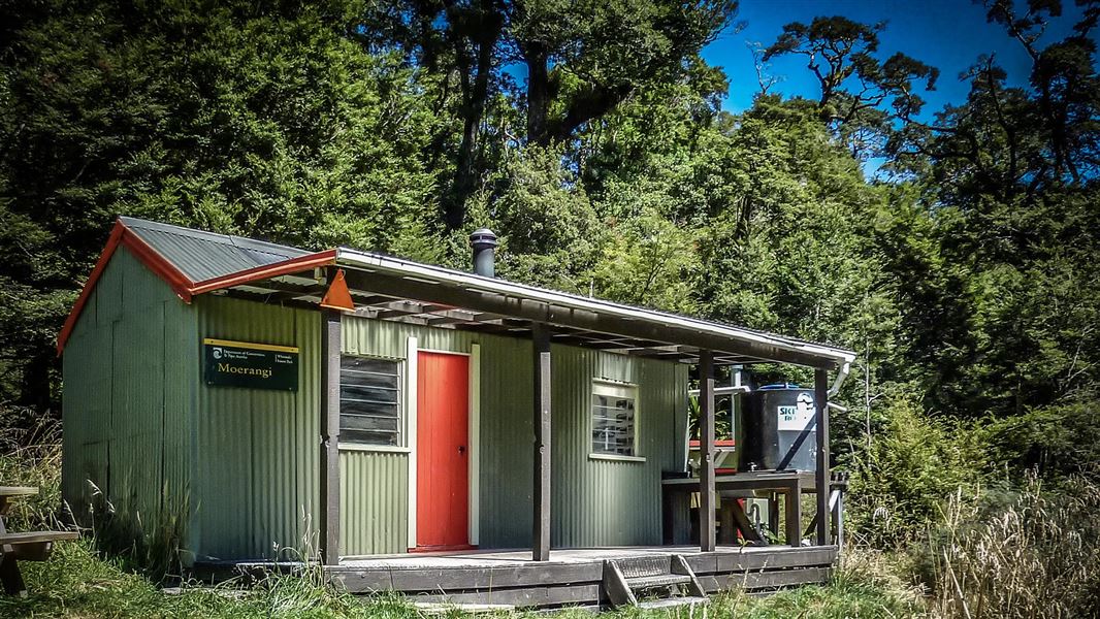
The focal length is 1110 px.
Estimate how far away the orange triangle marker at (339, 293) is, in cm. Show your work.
Edge pixels: (338, 268), (338, 310)
True size parallel to the image plane ≈ 30.1 cm
Apparent size = 310 − 268 = 42 px
Distance from the camera = focal length × true size ÷ apparent size = 1110 × 30.1 ÷ 42 = 795.5 cm
